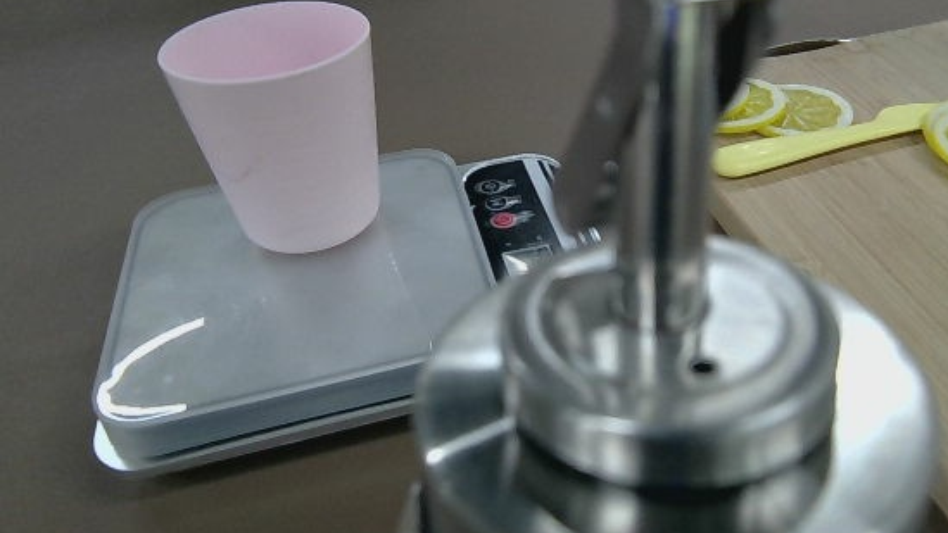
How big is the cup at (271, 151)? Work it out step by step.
Physical size ≈ 10.2 cm
Edge pixels: (260, 3), (280, 251)
Size in the image = √((280 - 260)² + (251 - 3)²) = 249 px
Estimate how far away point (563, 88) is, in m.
0.511
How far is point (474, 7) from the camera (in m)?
0.622
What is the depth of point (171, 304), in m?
0.310
